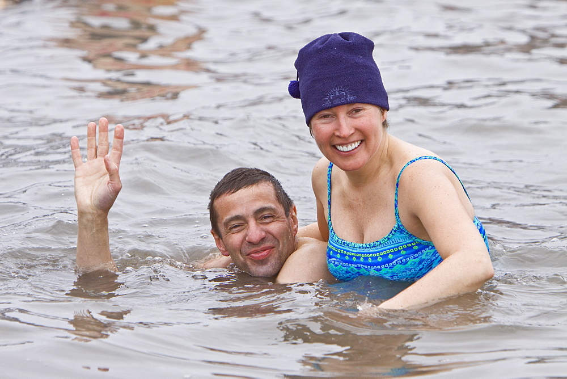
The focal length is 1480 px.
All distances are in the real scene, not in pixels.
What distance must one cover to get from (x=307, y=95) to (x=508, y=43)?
75.6 ft

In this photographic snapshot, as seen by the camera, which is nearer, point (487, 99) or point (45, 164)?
point (45, 164)

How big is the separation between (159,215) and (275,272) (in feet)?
16.0

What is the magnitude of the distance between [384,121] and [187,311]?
5.45ft

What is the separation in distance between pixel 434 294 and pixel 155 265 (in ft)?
14.4

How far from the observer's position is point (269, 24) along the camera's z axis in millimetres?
40312

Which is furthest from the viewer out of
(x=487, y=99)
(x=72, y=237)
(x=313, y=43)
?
(x=487, y=99)

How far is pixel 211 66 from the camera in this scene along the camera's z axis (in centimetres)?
3133

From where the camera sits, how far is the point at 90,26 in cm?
3841

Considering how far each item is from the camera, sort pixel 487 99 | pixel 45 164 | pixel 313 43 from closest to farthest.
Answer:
pixel 313 43 < pixel 45 164 < pixel 487 99

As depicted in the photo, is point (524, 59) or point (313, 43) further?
point (524, 59)

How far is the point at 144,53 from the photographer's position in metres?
33.4

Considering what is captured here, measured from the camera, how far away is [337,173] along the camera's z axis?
33.0ft

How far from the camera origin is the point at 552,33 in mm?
32719

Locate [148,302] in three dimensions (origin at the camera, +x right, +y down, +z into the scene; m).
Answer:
(-0.87, 0.73, 9.52)

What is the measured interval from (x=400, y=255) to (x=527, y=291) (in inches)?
42.7

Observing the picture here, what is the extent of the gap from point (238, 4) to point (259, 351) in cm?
4009

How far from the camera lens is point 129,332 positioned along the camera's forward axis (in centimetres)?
807

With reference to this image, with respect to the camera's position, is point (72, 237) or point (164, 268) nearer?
point (164, 268)

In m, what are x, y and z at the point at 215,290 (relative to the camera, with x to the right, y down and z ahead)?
(-0.47, 0.70, 10.25)

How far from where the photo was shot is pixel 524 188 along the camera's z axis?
16.2 m

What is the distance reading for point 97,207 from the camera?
411 inches

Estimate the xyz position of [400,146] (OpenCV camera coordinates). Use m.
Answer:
(0.71, -0.26, 8.97)
